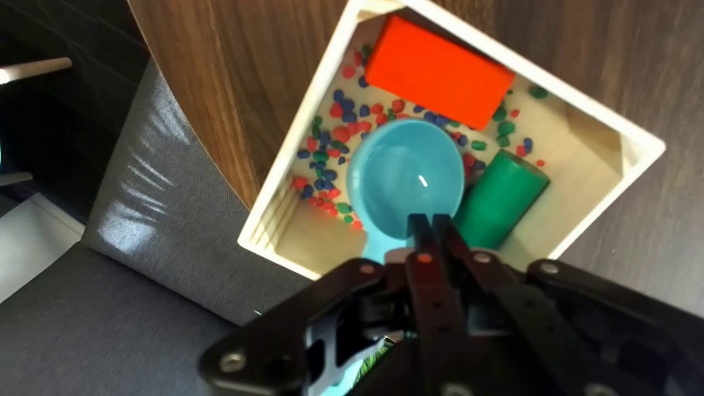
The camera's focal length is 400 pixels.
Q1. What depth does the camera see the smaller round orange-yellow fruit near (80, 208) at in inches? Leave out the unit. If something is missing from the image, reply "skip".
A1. skip

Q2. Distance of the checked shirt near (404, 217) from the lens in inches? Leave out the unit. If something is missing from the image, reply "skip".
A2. skip

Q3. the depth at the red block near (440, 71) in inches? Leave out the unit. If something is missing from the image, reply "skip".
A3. 6.9

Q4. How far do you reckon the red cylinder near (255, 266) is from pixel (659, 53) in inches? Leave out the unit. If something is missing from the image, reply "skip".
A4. skip

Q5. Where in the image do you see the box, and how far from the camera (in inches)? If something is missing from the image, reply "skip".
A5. (536, 73), 5.7in

